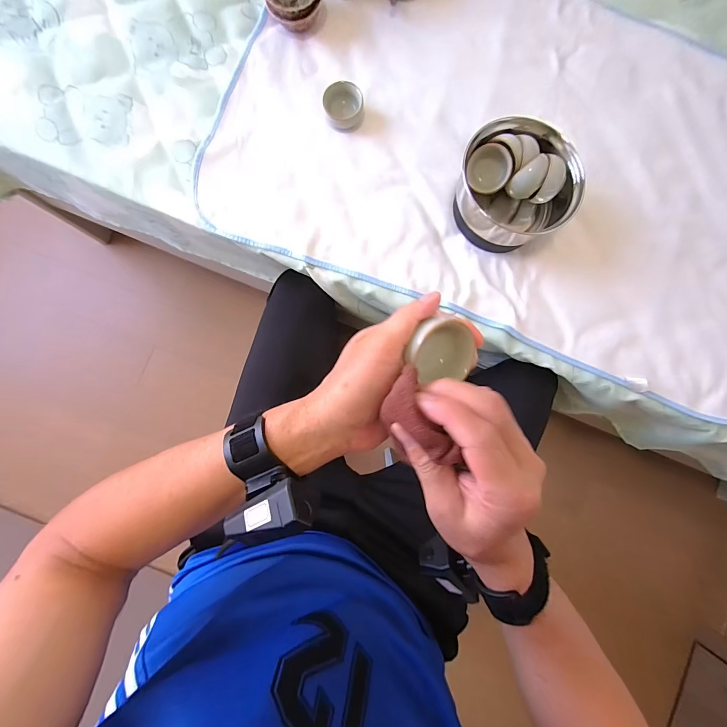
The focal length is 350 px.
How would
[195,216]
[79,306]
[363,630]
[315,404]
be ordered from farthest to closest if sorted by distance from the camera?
1. [79,306]
2. [195,216]
3. [363,630]
4. [315,404]

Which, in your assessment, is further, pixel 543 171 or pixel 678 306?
pixel 678 306

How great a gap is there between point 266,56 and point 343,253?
0.339 m

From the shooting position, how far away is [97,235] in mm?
1042

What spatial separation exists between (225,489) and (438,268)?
16.03 inches

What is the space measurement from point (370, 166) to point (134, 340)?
1.083m

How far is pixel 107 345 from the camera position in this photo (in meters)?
1.200

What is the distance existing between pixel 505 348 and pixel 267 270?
1.441 feet

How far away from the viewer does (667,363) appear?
1.773 ft

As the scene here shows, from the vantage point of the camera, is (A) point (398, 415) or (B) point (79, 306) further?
(B) point (79, 306)

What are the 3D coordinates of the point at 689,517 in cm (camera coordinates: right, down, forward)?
(105.4, 49.6, 113.8)

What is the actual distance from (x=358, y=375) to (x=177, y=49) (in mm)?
639

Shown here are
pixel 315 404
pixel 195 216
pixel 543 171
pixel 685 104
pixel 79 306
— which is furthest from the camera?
pixel 79 306

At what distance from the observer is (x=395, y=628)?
1.097ft

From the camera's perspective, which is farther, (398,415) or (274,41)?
(274,41)

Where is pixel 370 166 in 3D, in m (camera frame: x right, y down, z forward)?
(0.010, -0.299, 0.535)

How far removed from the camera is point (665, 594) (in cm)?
115.9

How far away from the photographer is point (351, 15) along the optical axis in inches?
22.11

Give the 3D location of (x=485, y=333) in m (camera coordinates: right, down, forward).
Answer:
(0.184, -0.046, 0.532)

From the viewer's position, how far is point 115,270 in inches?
43.80

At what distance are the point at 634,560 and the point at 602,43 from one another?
4.875 feet

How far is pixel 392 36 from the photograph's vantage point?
56.2 cm

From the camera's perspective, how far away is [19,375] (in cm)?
112.4
